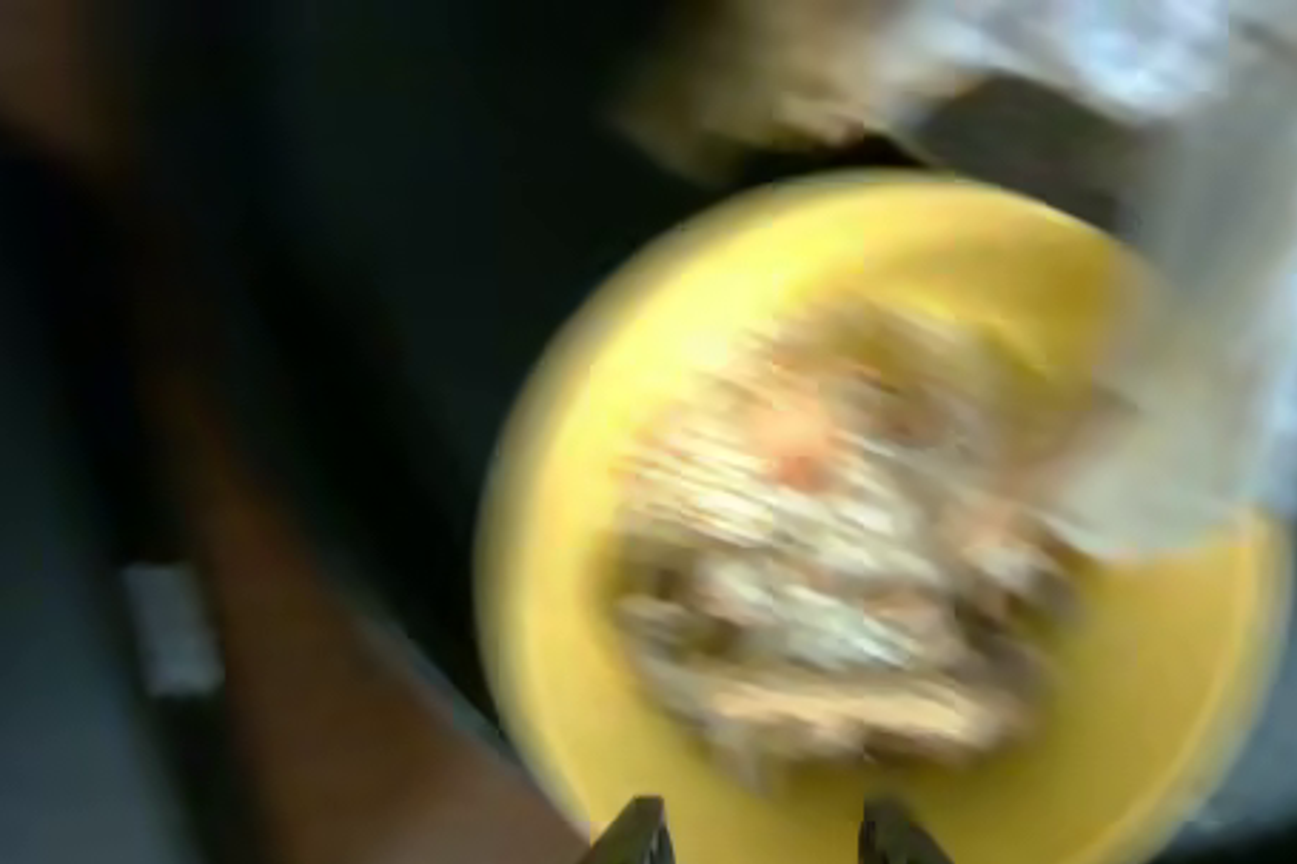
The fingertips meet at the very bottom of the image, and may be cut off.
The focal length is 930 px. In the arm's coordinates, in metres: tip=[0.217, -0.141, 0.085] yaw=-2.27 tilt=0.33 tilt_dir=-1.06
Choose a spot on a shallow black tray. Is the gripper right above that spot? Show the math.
Shallow black tray: pixel (403, 183)
Going straight down, the gripper lands at: (720, 638)
Offset right in the image ≈ -0.056 m
Offset up in the image ≈ 0.081 m
Image right, in the arm's axes = (cos(yaw), sin(yaw)) = (cos(-2.27), sin(-2.27)) = (-0.644, -0.765)
Image up, in the arm's axes = (-sin(yaw), cos(yaw)) = (0.765, -0.644)
Move = offset right × image right + offset up × image up = -0.056 × (-0.644, -0.765) + 0.081 × (0.765, -0.644) = (0.098, -0.009) m
New position = tip + move = (0.217, -0.141) + (0.098, -0.009) = (0.315, -0.150) m
Length of the move = √(0.098² + (-0.009)²) = 0.098 m
Lined up (within 0.02 m)? 0.098 ≥ 0.02, so no
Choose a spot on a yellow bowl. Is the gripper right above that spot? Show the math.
Yellow bowl: pixel (1061, 814)
Going straight down, the gripper lands at: (720, 638)
Offset right in the image ≈ 0.057 m
Offset up in the image ≈ -0.028 m
Image right, in the arm's axes = (cos(yaw), sin(yaw)) = (cos(-2.27), sin(-2.27)) = (-0.644, -0.765)
Image up, in the arm's axes = (-sin(yaw), cos(yaw)) = (0.765, -0.644)
Move = offset right × image right + offset up × image up = 0.057 × (-0.644, -0.765) + (-0.028) × (0.765, -0.644) = (-0.058, -0.026) m
New position = tip + move = (0.217, -0.141) + (-0.058, -0.026) = (0.159, -0.167) m
Length of the move = √((-0.058)² + (-0.026)²) = 0.064 m
Lined up (within 0.02 m)? 0.064 ≥ 0.02, so no
